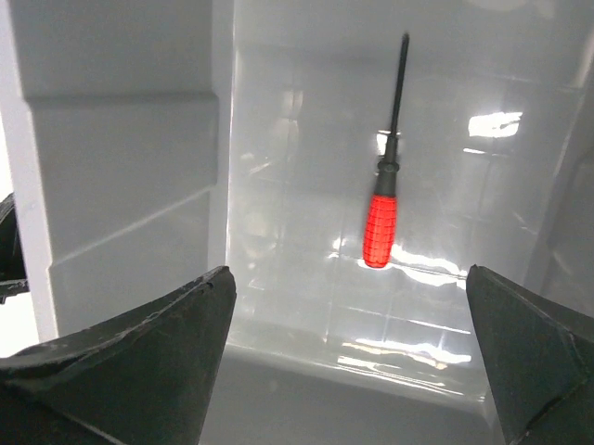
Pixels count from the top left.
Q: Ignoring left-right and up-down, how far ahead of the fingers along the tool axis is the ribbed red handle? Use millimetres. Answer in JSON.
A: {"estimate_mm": 109}
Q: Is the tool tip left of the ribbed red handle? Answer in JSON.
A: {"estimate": true}
